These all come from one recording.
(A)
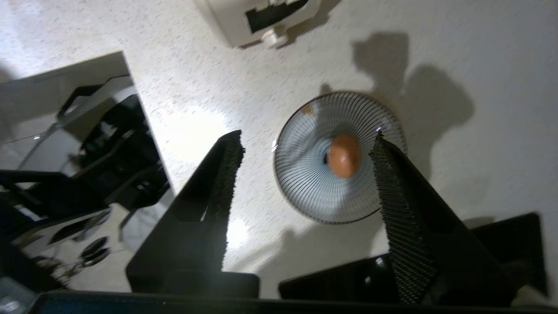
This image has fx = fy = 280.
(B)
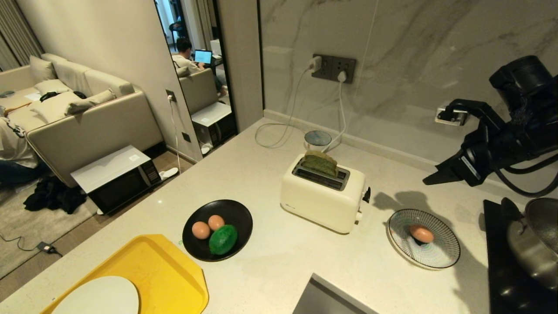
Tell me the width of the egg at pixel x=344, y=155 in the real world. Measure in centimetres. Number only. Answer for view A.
4.3
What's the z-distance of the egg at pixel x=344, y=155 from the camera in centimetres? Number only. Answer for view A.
35.5
